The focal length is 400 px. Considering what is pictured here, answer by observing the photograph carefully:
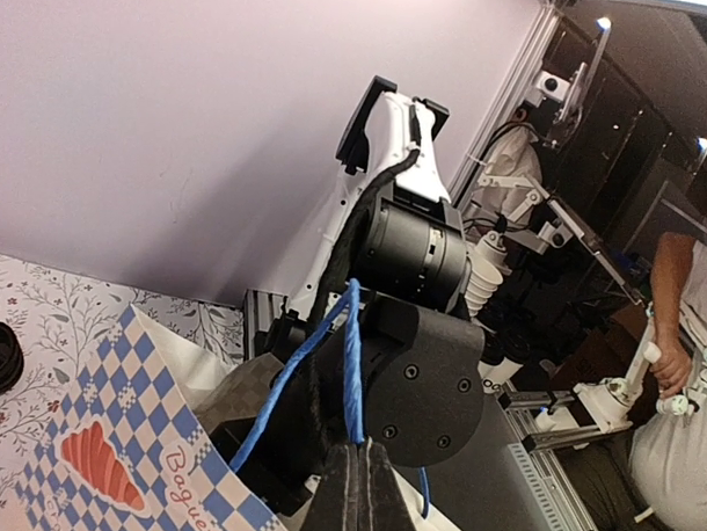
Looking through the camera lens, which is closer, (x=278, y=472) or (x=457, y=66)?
(x=278, y=472)

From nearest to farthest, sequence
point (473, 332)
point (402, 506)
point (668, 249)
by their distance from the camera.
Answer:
point (402, 506)
point (473, 332)
point (668, 249)

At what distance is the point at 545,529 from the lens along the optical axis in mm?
494

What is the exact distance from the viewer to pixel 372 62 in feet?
1.85

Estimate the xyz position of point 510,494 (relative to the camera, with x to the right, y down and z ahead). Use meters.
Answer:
(0.257, 0.378, 0.541)

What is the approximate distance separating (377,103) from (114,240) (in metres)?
0.51

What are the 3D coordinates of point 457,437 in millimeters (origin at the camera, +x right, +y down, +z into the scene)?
(45, 75, 158)

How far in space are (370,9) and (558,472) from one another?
0.87 metres

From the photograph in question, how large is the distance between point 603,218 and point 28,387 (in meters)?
4.45

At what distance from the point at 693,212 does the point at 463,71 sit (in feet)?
10.91

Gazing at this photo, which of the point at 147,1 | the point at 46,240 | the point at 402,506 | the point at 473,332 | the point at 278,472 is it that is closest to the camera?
the point at 402,506

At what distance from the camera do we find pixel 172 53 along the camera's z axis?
47.2 cm

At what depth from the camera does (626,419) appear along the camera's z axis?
2.555ft

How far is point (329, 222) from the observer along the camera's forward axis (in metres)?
0.47

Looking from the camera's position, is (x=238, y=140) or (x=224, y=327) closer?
(x=238, y=140)

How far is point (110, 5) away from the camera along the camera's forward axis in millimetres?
404

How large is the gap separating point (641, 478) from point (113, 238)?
3.874 feet

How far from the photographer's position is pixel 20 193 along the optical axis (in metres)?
0.50

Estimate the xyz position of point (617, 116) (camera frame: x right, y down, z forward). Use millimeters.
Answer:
(2549, -1432, 3048)

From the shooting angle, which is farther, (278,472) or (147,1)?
(147,1)

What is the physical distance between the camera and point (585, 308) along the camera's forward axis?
2.71 metres

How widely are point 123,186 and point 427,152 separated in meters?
0.50

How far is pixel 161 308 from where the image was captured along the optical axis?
0.59 metres
